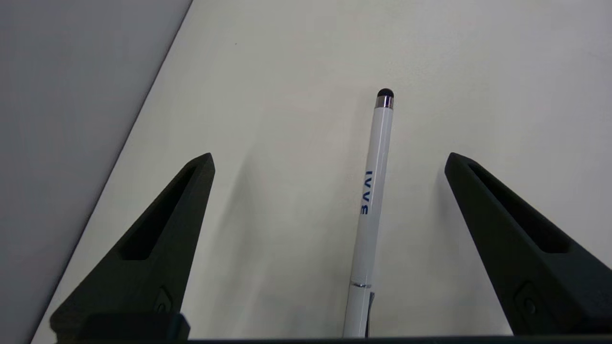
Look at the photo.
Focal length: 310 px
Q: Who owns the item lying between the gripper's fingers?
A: I can't tell from the photo who owns it.
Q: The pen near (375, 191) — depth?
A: 14.5 centimetres
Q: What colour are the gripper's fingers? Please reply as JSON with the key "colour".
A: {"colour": "black"}
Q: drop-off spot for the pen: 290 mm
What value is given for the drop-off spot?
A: The drop-off spot is given as 290 mm.
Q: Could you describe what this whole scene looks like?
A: A slim pen with a rounded dark tip and some lettering on its side lies on a plain, pale surface. Two dark gripper fingers reach in from the left and right edges, one on each side of it. A grey area fills the upper left corner.
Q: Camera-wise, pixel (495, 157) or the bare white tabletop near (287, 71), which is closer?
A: pixel (495, 157)
